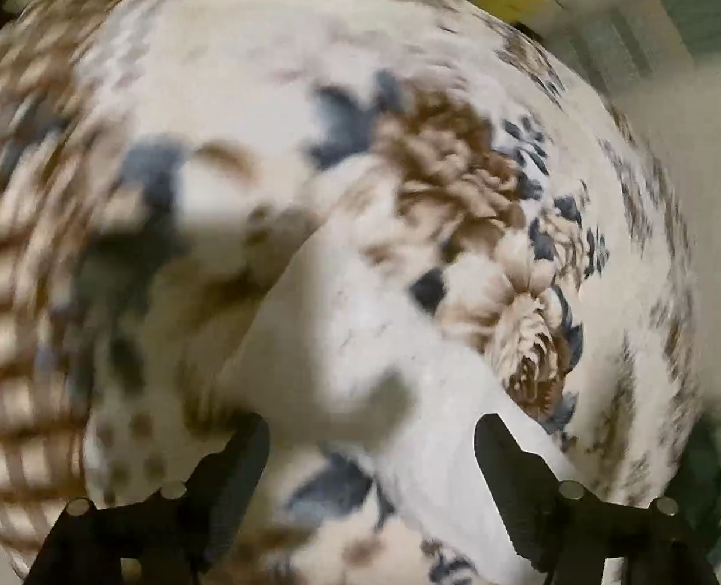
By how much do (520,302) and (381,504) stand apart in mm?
157

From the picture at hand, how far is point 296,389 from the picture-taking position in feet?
0.465

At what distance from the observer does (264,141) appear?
0.147 metres

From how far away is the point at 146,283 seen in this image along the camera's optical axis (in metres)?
0.117

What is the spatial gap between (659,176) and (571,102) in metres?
0.621

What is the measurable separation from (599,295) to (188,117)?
1.234 ft

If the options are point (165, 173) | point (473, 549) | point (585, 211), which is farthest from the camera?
point (585, 211)

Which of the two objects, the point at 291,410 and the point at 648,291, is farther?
the point at 648,291

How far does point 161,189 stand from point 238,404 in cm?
9.1

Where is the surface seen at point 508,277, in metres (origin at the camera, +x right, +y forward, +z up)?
(0.097, 0.222, 0.011)

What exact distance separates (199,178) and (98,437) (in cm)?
10.9

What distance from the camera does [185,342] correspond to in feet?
0.400

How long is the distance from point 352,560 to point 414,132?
9.31 inches

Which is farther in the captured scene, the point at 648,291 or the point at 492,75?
the point at 648,291

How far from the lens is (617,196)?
1.285 ft

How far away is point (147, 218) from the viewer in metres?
0.119

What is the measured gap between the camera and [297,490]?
0.448 feet

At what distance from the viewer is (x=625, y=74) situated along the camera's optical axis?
1.033 meters

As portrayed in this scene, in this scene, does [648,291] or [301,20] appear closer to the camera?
[301,20]

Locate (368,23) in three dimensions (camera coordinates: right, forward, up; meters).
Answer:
(0.004, 0.196, 0.188)

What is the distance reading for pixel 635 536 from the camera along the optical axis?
47mm

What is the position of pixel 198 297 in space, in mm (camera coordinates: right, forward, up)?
(-62, 127, -1)

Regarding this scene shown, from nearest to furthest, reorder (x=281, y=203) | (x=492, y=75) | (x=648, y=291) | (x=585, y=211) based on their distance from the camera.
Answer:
1. (x=281, y=203)
2. (x=492, y=75)
3. (x=585, y=211)
4. (x=648, y=291)
